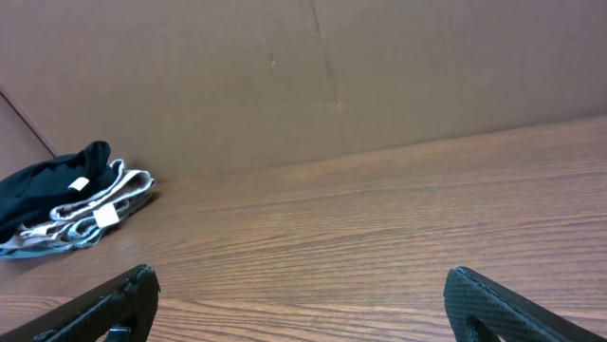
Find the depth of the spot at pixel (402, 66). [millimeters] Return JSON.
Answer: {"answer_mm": 535}
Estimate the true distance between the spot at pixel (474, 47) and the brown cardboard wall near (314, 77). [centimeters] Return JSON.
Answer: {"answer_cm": 27.2}
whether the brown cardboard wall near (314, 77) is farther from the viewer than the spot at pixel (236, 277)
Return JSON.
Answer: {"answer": true}
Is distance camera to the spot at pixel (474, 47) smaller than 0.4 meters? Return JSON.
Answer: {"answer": false}
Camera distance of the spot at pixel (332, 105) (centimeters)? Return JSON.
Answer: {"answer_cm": 60.2}
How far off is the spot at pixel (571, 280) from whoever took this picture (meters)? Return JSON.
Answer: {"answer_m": 0.267}
